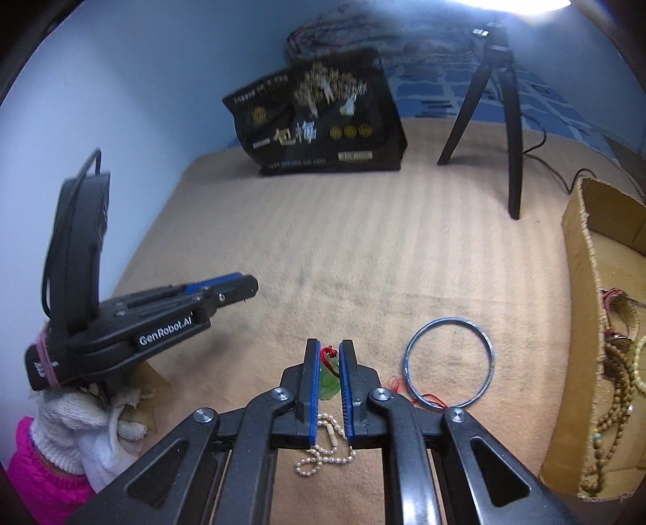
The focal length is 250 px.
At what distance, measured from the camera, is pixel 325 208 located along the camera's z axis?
0.29m

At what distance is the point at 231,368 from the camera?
0.22m

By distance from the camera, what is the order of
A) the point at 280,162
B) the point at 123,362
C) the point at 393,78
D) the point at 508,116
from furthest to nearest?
1. the point at 393,78
2. the point at 280,162
3. the point at 508,116
4. the point at 123,362

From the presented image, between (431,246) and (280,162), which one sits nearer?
(431,246)

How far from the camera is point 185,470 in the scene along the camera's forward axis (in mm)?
42

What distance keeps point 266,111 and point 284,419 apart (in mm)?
366

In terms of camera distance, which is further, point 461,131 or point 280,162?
point 280,162

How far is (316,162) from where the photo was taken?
1.060 ft

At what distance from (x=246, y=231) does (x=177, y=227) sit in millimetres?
194

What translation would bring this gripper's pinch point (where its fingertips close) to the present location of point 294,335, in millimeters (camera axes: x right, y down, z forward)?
(-28, 12, 85)

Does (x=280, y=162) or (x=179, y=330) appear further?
(x=280, y=162)

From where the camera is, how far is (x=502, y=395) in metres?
0.13

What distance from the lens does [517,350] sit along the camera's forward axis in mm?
142

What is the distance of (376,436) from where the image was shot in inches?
2.57

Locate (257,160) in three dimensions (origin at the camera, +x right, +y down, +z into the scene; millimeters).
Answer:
(-110, -195, 361)

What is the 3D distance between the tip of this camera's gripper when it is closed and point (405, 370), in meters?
0.07

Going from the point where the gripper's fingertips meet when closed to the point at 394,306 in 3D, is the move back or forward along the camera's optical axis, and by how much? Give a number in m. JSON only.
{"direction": "forward", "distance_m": 0.069}

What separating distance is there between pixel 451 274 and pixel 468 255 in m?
0.03

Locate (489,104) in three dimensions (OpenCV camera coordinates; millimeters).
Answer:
(354, -380, 344)

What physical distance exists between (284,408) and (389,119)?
0.29 metres

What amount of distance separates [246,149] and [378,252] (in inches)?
10.88

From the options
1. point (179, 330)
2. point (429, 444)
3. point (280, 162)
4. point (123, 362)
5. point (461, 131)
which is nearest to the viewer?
point (429, 444)

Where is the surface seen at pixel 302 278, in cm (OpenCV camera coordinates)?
(-2.3, -0.2, 24.4)

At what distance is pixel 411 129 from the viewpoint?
32.7cm

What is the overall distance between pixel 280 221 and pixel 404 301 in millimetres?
185

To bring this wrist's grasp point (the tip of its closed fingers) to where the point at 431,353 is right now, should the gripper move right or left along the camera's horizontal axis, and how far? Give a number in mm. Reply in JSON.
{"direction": "right", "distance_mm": 78}

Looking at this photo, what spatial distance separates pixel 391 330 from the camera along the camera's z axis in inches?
7.44
